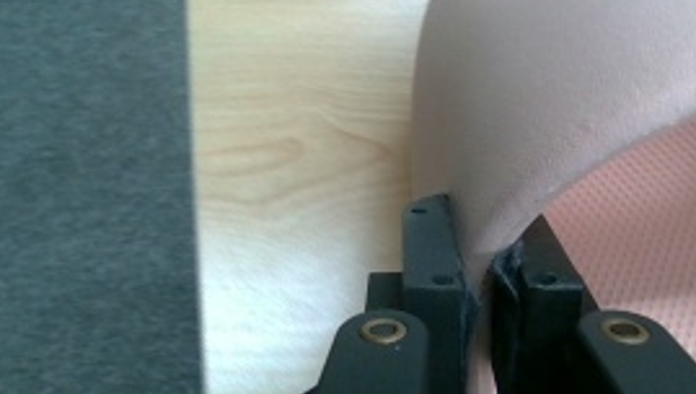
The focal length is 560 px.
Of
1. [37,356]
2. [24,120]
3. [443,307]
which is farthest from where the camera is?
[24,120]

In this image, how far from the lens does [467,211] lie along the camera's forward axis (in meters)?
0.096

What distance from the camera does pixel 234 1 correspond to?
0.616 feet

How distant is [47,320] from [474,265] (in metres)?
0.853

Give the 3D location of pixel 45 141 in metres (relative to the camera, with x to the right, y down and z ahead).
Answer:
(-0.461, -0.083, 0.919)

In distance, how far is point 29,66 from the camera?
0.970 metres

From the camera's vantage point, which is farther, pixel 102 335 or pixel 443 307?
pixel 102 335

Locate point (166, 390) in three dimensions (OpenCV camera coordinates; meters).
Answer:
(-0.246, 0.266, 0.782)

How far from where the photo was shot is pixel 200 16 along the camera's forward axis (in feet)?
0.601

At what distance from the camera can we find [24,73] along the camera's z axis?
96.3cm

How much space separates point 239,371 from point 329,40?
0.107 meters

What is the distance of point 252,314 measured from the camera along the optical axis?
0.146 meters

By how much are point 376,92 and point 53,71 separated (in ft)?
3.088

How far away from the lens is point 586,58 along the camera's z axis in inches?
3.44

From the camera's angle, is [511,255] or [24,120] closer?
[511,255]

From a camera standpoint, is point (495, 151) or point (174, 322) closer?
point (495, 151)

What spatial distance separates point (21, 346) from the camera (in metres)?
0.792

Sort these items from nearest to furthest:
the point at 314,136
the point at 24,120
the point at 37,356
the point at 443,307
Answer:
the point at 443,307 < the point at 314,136 < the point at 37,356 < the point at 24,120

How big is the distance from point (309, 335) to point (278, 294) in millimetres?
14

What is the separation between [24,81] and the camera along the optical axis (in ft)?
3.144

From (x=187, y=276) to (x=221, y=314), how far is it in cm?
73.9

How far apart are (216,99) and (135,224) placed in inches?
29.96

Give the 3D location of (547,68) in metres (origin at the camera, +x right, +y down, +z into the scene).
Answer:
(0.033, -0.021, 0.091)
